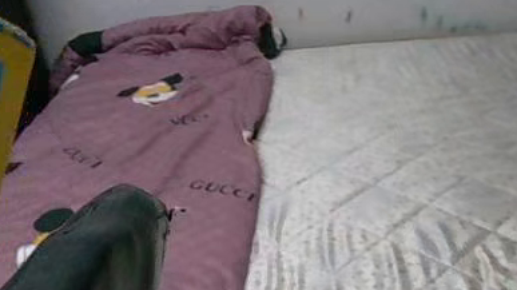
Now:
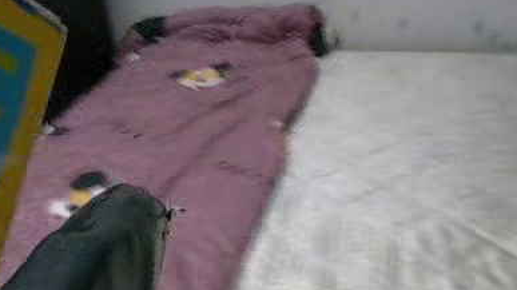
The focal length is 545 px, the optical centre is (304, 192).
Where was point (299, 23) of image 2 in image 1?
[247, 26]
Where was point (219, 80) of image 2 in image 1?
[173, 94]
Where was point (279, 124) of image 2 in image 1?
[247, 134]
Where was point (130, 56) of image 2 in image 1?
[69, 77]
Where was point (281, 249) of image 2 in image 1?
[279, 267]
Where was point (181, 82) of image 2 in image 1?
[132, 99]
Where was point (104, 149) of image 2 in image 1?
[64, 182]
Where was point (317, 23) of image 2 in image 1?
[264, 24]
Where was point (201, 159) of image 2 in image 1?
[173, 181]
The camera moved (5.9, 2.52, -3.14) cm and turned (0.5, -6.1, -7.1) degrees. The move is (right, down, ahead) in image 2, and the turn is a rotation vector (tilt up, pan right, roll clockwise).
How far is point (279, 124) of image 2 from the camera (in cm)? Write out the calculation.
Same point in image 1: (247, 134)
Lens distortion: small
Without the rotation = (247, 134) rotated by (-0.5, 6.1, 7.1) degrees = (312, 136)
Shift in x = 312 - 279 = 33 px
Pixels from centre = 312 - 304 = 8 px
Depth = (focal length * move right - pixels from centre * move ahead) / shift = (545 * 5.9 - 8 * (-3.14)) / 33 = (3215.5 - (-25.12)) / 33 = 3240.62 / 33 = 98.2 cm
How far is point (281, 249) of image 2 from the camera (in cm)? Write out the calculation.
Same point in image 1: (279, 267)
Lens distortion: small
Without the rotation = (279, 267) rotated by (-0.5, 6.1, 7.1) degrees = (328, 272)
Shift in x = 328 - 281 = 47 px
Pixels from centre = 328 - 304 = 24 px
Depth = (focal length * move right - pixels from centre * move ahead) / shift = (545 * 5.9 - 24 * (-3.14)) / 47 = (3215.5 - (-75.36)) / 47 = 3290.86 / 47 = 70.0 cm
